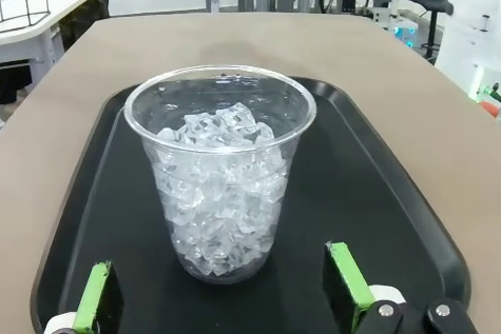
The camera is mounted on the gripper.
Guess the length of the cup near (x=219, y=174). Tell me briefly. Roughly 11.1 cm at its longest.
